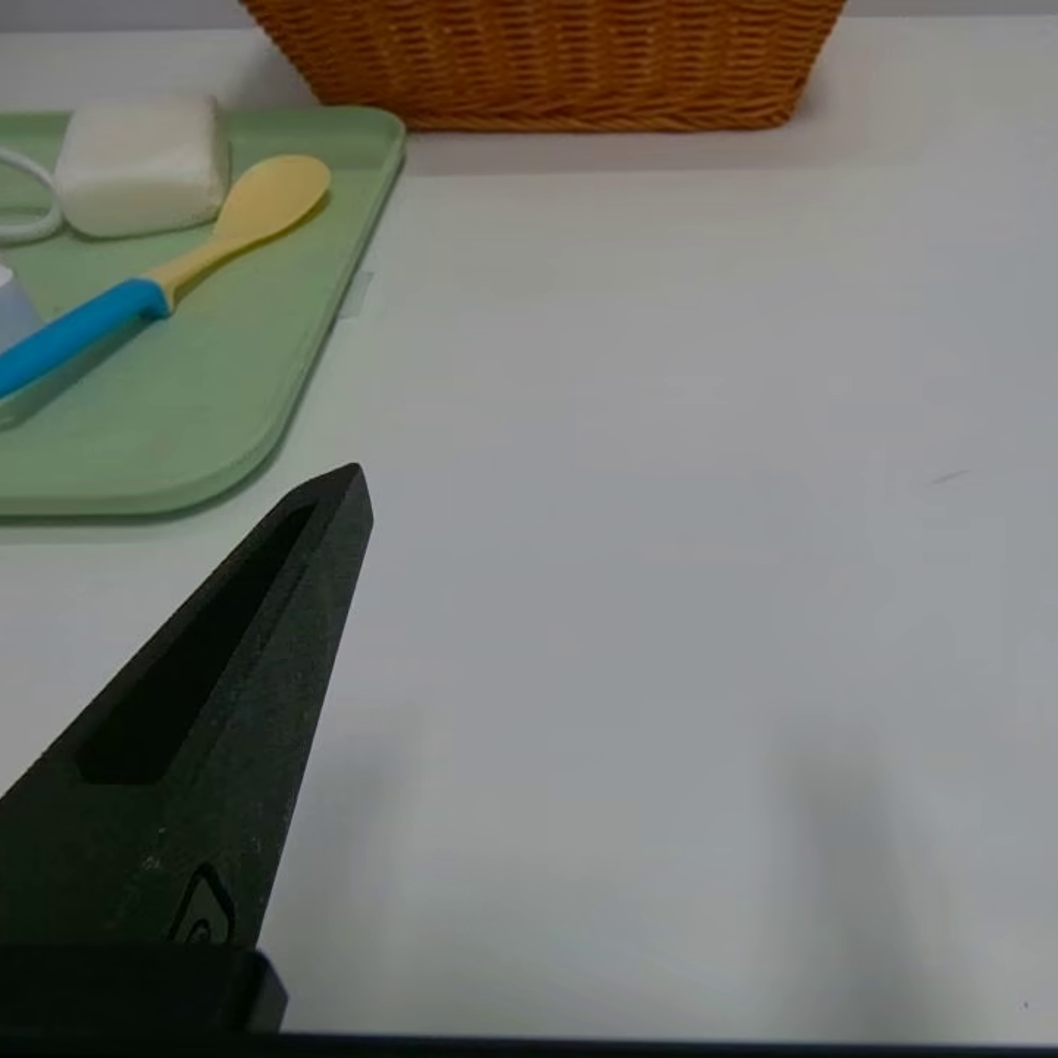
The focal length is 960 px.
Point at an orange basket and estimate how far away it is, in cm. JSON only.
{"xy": [547, 59], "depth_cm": 41.1}
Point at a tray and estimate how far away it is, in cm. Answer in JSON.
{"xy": [187, 426], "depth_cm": 29.2}
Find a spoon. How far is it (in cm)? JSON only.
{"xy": [140, 285], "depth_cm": 32.4}
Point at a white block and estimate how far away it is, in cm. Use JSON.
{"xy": [140, 163], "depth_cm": 36.3}
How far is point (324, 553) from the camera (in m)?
0.103
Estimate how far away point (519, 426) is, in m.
0.292
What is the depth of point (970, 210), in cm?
38.7
